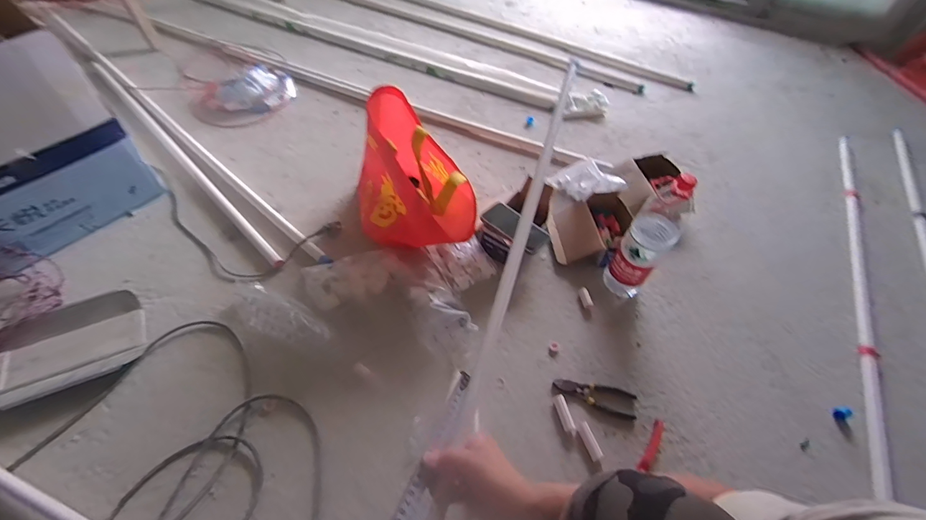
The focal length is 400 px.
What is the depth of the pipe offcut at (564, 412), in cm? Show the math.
Edge pixels: (556, 394), (572, 435)
True size across the view ~ 8.2 cm
Apparent size = sqrt((572 - 556)**2 + (435 - 394)**2) = 44 px
Depth = focal length * true size / apparent size = 400 * 8.2 / 44 = 74.5 cm
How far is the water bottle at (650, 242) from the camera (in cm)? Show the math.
Edge pixels: (695, 176), (612, 291)
True size across the view ~ 29.9 cm
Apparent size = sqrt((695 - 612)**2 + (291 - 176)**2) = 142 px
Depth = focal length * true size / apparent size = 400 * 29.9 / 142 = 84.2 cm
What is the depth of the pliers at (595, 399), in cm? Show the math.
Edge pixels: (553, 380), (635, 409)
True size across the view ~ 17.0 cm
Apparent size = sqrt((635 - 553)**2 + (409 - 380)**2) = 87 px
Depth = focal length * true size / apparent size = 400 * 17.0 / 87 = 78.2 cm
